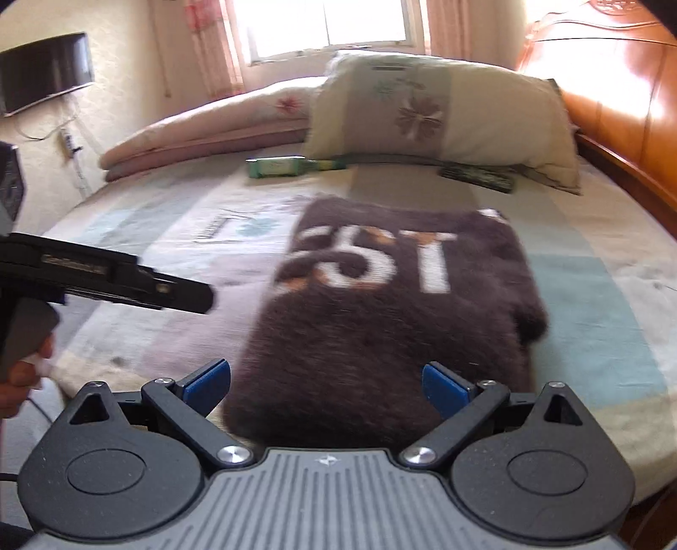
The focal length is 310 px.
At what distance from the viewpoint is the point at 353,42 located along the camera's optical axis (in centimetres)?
222.1

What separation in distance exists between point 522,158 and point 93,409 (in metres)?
0.86

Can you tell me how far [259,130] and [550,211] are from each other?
0.96 m

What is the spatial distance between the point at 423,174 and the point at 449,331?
0.58 metres

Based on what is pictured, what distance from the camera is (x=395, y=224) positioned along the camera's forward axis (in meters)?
0.35

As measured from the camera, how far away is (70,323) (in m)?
0.42

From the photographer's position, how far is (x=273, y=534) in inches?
1.62

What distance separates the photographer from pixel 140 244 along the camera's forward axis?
0.60 m

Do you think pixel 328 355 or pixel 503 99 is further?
pixel 503 99

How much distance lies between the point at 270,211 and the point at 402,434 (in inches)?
20.23

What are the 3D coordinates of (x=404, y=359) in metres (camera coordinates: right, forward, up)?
(0.055, 0.219, -0.050)

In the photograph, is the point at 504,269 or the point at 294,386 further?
the point at 504,269

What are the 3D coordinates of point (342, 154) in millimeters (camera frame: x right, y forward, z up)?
(40, 794, 366)

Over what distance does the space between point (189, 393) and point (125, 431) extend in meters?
0.04

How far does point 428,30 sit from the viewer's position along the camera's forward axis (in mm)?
1877

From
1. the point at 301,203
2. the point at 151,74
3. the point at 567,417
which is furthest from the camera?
the point at 151,74

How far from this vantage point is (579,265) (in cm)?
37.0

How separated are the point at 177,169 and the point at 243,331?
1019mm

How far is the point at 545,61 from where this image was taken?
2.745ft

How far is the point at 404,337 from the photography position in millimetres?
229

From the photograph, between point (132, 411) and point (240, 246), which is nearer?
point (132, 411)

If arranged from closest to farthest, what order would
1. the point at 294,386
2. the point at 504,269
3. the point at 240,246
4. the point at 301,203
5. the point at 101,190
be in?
the point at 294,386 < the point at 504,269 < the point at 240,246 < the point at 301,203 < the point at 101,190

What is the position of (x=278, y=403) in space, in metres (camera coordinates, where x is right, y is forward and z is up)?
(-0.033, 0.203, -0.076)
